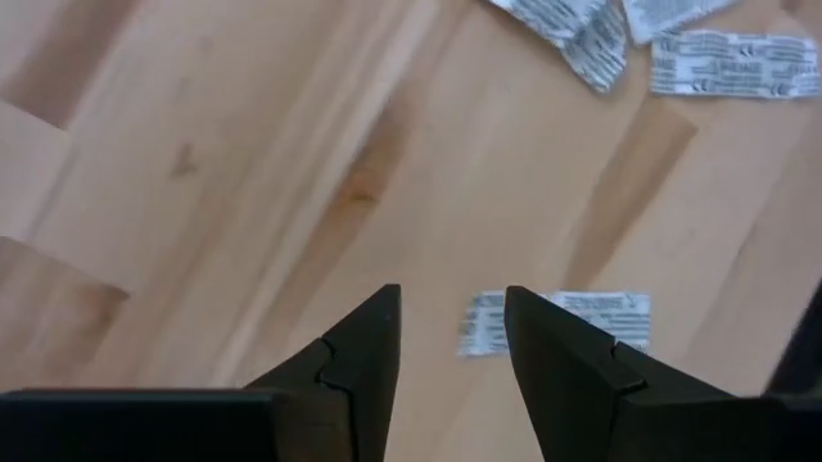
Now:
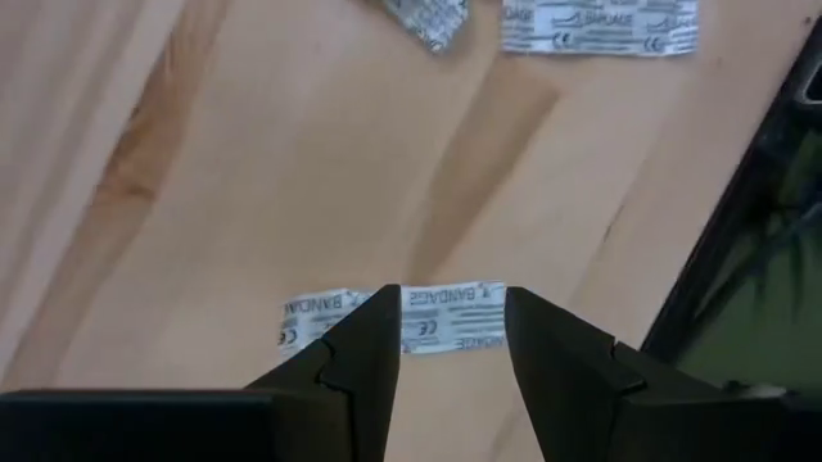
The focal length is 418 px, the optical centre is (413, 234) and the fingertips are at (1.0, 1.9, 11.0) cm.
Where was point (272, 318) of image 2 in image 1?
[457, 311]
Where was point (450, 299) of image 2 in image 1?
[601, 306]
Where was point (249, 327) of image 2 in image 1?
[438, 317]
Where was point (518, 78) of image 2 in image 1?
[663, 116]
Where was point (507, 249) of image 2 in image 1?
[652, 264]
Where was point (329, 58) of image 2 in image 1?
[516, 97]
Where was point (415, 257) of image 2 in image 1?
[572, 266]
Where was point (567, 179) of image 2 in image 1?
[703, 204]
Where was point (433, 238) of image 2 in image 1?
[589, 250]
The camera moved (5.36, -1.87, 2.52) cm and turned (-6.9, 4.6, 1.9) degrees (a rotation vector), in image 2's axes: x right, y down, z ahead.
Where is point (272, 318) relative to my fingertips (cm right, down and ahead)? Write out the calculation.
Same point in image 1: (457, 311)
Lens distortion: small
Without the rotation = (457, 311) rotated by (6.9, -4.6, -1.9) degrees = (425, 259)
Parallax in x = 425 - 272 = 153 px
Pixels from centre = 425 - 413 = 12 px
Depth = (focal length × move right - pixels from centre × move ahead) / parallax = (418 × 5.36 - 12 × 2.52) / 153 = (2240.48 - 30.24) / 153 = 2210.24 / 153 = 14.4 cm
Right of the camera = (x - centre x) × depth / focal length = (272 - 413) × 14.4 / 418 = -4.9 cm
Down from the camera = (y - centre y) × depth / focal length = (318 - 234) × 14.4 / 418 = 2.9 cm
Offset = (right, down, depth) - fingertips = (-4.9, 2.9, 14.4) - (1.0, 1.9, 11.0) = (-5.9, 1.0, 3.4) cm
Between the fingers? no
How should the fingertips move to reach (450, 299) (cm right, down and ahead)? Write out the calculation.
Same point in image 1: (601, 306)
Lens distortion: small
Without the rotation = (601, 306) rotated by (6.9, -4.6, -1.9) degrees = (561, 248)
Parallax in x = 561 - 450 = 111 px
Pixels from centre = 561 - 413 = 148 px
Depth = (focal length × move right - pixels from centre × move ahead) / parallax = (418 × 5.36 - 148 × 2.52) / 111 = (2240.48 - 372.96) / 111 = 1867.52 / 111 = 16.8 cm
Right of the camera = (x - centre x) × depth / focal length = (450 - 413) × 16.8 / 418 = 1.5 cm
Down from the camera = (y - centre y) × depth / focal length = (299 - 234) × 16.8 / 418 = 2.6 cm
Offset = (right, down, depth) - fingertips = (1.5, 2.6, 16.8) - (1.0, 1.9, 11.0) = (0.5, 0.7, 5.8) cm
Between the fingers? no
